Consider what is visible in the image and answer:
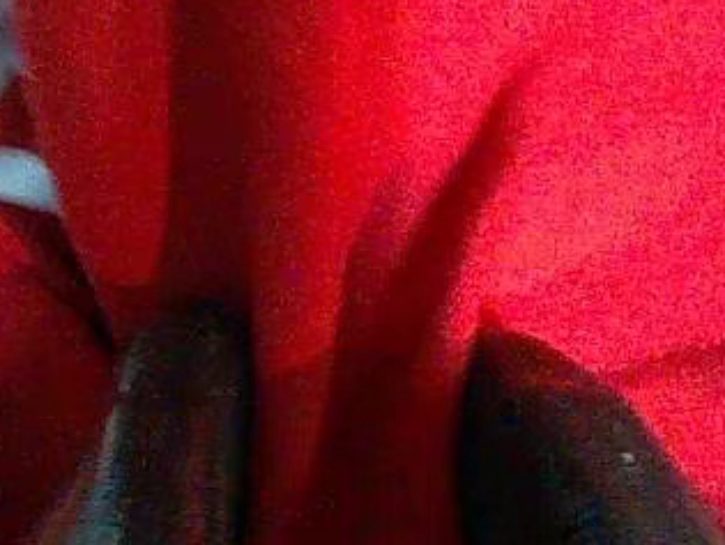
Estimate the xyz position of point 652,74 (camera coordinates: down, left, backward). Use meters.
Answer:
(-0.020, -0.028, -0.096)

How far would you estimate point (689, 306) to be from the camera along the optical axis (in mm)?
104

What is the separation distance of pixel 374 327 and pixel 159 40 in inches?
1.31

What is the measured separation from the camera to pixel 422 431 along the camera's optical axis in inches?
3.45

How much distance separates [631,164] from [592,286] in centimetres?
1.3

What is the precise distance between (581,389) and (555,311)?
0.060 ft

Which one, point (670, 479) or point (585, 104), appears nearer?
point (670, 479)

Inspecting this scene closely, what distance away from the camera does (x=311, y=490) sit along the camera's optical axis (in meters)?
0.090

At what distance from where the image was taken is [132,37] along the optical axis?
84 millimetres

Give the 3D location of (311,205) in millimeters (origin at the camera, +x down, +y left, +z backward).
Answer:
(-6, 5, -83)

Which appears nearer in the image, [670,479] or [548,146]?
[670,479]

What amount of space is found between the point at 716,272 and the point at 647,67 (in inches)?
0.95

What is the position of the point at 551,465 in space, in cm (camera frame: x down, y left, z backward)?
(1.5, -1.4, -7.3)

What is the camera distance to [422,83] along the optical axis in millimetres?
86

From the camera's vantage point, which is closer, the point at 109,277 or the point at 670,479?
the point at 670,479

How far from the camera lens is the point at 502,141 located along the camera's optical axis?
0.294 feet

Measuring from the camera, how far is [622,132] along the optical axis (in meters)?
0.096

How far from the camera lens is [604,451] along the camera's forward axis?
72 mm

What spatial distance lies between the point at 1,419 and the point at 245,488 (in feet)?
0.108

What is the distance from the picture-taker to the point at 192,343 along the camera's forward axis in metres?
0.079
